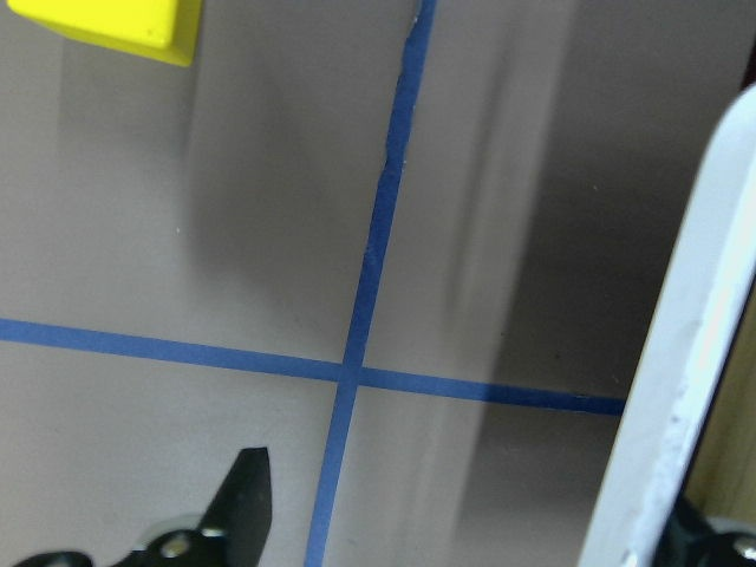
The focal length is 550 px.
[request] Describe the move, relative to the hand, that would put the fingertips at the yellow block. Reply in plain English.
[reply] To touch the yellow block, the robot must shift its gripper 8.9 cm to the left, 11.3 cm up and 3.8 cm forward.
